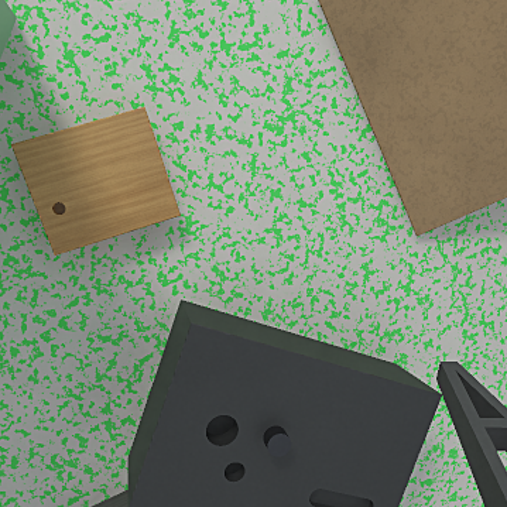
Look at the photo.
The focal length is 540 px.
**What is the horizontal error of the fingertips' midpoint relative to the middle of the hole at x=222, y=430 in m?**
0.09 metres

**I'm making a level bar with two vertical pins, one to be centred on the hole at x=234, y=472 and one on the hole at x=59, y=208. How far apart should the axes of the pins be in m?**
0.16 metres

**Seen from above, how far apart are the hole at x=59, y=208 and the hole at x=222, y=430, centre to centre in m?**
0.14 metres

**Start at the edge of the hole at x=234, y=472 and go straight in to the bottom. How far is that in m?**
0.01 metres

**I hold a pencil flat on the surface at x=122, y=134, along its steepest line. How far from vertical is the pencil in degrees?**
90 degrees

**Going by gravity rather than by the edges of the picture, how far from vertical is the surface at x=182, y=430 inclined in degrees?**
90 degrees

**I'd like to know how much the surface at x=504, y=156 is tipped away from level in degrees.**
20 degrees

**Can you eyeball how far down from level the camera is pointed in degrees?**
76 degrees

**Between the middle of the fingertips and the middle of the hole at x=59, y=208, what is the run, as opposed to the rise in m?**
0.06 metres

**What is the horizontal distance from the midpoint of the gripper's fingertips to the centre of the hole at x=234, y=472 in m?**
0.11 metres

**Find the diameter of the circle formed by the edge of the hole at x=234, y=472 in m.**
0.01 metres

